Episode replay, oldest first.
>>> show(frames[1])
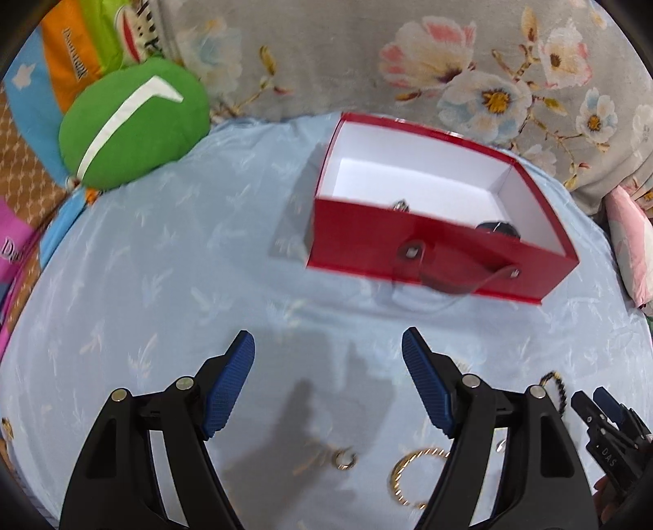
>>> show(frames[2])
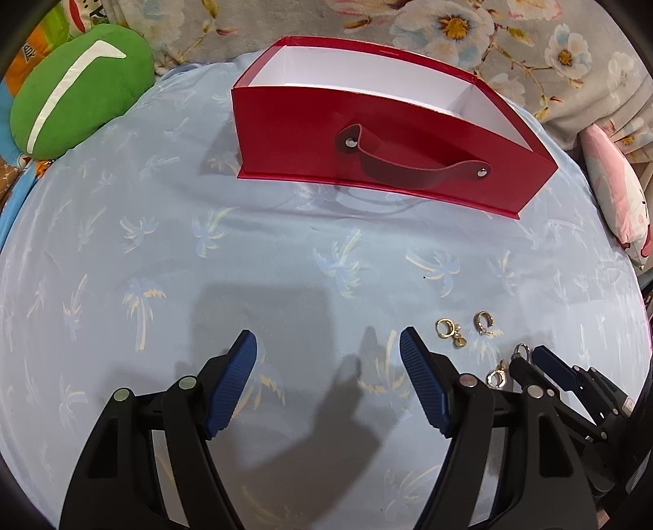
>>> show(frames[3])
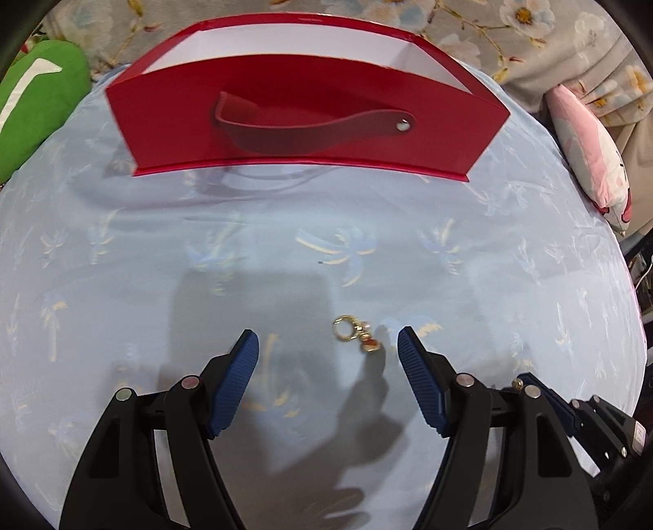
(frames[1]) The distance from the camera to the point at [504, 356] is 21.0 cm.
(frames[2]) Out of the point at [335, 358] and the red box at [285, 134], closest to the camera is the point at [335, 358].
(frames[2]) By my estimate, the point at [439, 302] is 17.6 cm from the camera.
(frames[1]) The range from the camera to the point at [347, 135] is 37.5 cm.
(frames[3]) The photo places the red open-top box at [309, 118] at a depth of 15.7 cm.
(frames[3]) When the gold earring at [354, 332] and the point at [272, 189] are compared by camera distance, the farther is the point at [272, 189].
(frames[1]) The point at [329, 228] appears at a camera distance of 22.6 cm.
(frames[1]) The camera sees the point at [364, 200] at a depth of 34.4 cm.
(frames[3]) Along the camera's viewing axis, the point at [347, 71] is 12.4 cm out.
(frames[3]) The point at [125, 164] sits 17.2 cm from the camera.
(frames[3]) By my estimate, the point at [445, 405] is 6.5 cm from the camera.
